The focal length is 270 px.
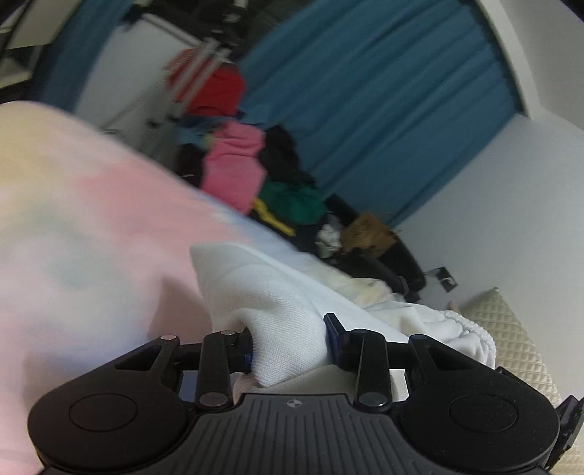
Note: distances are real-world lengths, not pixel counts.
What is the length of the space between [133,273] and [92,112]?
1606 millimetres

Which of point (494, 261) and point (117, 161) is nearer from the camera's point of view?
point (117, 161)

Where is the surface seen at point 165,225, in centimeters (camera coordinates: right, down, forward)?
(-23.4, -5.3, 46.8)

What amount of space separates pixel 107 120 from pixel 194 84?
778mm

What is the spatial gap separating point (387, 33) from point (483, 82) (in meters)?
0.798

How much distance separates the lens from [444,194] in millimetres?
1750

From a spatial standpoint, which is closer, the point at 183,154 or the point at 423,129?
the point at 183,154

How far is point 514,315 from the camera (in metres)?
1.090

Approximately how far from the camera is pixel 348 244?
169.3 centimetres

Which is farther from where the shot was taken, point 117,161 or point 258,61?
point 258,61

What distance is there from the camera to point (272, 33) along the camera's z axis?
3.619 ft

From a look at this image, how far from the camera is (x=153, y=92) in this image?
49.03 inches

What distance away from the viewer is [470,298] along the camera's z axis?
135.5cm

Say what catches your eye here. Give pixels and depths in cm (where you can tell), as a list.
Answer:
- pink folded cloth (233, 171): 120.2 cm
- black chair (394, 263)
- brown cardboard box (365, 230): 168.1 cm
- pastel tie-dye bed sheet (91, 227)
- cream quilted pillow (511, 329): 105.9 cm
- red cloth (215, 91): 104.3 cm

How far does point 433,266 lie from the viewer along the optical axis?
163.4cm

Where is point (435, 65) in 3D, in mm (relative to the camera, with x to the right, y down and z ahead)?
(918, -1207, 1277)

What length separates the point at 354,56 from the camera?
126.0 centimetres

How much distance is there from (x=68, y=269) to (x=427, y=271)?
1.831 meters
